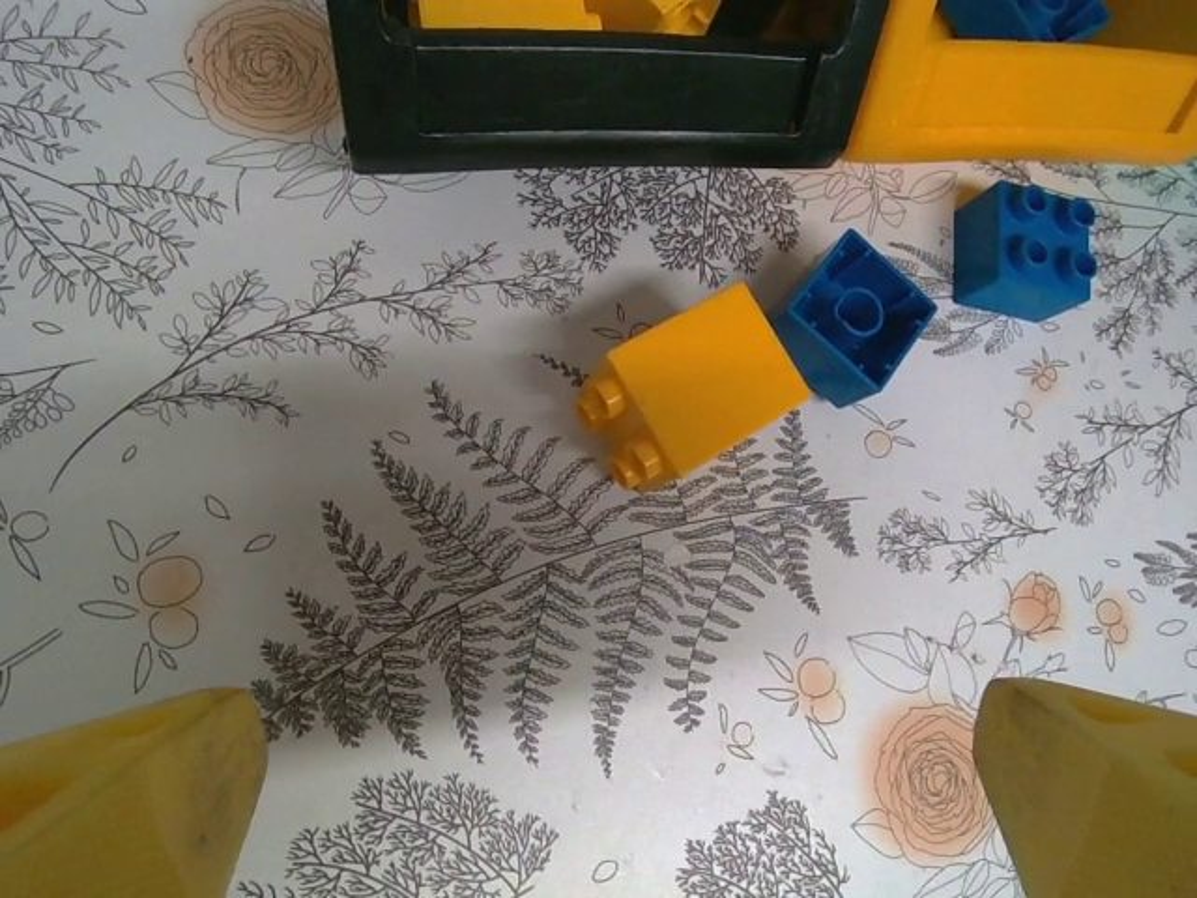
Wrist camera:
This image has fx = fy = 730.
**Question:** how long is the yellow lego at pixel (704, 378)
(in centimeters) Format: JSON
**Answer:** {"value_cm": 5}

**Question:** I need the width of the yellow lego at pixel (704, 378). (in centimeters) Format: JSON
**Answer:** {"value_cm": 3}

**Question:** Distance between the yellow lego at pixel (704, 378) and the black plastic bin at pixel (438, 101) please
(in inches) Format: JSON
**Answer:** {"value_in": 3}

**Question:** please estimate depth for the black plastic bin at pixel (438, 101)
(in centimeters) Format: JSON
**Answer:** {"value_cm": 15}

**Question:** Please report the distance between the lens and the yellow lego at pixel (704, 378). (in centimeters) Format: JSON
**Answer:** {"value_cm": 16}

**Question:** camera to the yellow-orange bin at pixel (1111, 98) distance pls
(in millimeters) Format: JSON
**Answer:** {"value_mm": 195}

